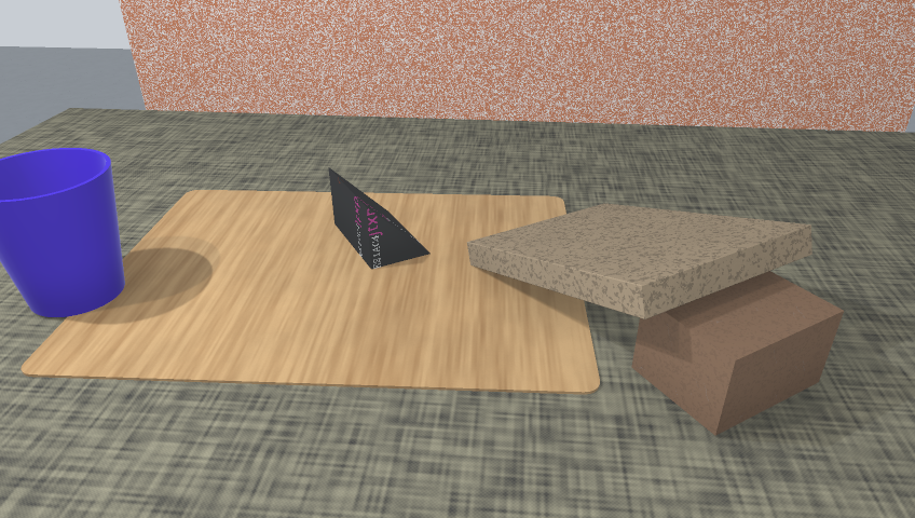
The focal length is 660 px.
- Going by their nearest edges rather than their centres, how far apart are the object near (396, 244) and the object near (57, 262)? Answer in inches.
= 6
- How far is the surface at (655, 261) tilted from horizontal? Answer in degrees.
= 19
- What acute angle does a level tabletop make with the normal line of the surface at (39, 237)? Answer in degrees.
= 8
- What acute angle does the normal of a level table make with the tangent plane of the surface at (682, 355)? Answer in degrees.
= 0
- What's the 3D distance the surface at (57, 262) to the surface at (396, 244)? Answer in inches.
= 9
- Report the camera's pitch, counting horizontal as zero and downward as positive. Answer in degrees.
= 31
